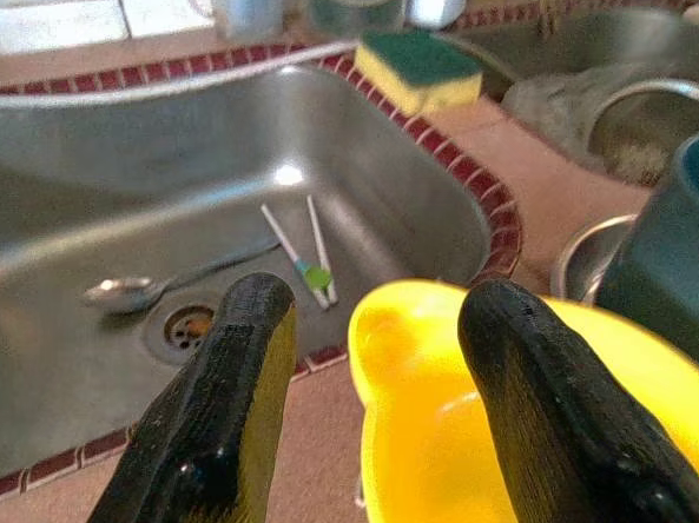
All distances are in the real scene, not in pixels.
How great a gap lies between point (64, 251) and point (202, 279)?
136mm

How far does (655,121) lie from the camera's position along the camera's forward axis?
1.924ft

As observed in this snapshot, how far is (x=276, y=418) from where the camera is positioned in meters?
0.082

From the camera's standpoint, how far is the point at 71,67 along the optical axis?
1.344ft

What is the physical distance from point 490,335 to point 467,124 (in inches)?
12.20

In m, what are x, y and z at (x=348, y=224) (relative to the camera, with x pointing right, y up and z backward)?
(-0.002, 0.039, -0.496)

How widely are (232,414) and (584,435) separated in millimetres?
46

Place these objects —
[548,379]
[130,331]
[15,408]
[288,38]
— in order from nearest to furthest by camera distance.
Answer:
[548,379] → [15,408] → [130,331] → [288,38]

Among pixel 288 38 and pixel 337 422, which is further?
pixel 288 38

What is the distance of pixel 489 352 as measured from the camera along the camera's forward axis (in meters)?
0.091

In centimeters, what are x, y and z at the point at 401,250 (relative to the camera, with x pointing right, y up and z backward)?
(4.7, 1.0, -43.6)

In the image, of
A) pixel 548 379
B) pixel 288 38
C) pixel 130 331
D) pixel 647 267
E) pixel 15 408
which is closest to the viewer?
pixel 548 379

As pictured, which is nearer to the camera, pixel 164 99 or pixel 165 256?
pixel 164 99

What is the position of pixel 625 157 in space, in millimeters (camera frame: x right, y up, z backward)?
(348, 132, -599)

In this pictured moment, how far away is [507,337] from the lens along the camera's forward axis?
0.084 m

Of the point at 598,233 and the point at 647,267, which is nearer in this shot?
the point at 647,267

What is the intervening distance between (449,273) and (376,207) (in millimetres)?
125

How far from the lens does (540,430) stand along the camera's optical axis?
0.229ft

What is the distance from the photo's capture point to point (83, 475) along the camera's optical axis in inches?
7.04

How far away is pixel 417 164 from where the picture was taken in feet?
1.230

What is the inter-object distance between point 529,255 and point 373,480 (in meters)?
0.189

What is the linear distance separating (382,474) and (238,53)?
422mm

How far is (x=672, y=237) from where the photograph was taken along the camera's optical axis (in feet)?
0.540
